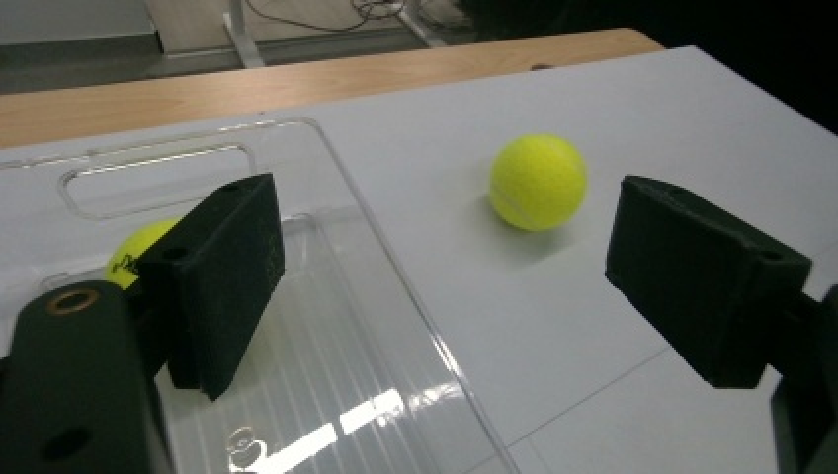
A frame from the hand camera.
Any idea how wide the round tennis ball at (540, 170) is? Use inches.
2.4in.
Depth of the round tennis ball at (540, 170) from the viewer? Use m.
0.268m.
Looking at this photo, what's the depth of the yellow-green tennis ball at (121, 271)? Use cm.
17.5cm.
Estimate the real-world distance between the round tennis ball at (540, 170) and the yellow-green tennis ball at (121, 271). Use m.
0.226m.
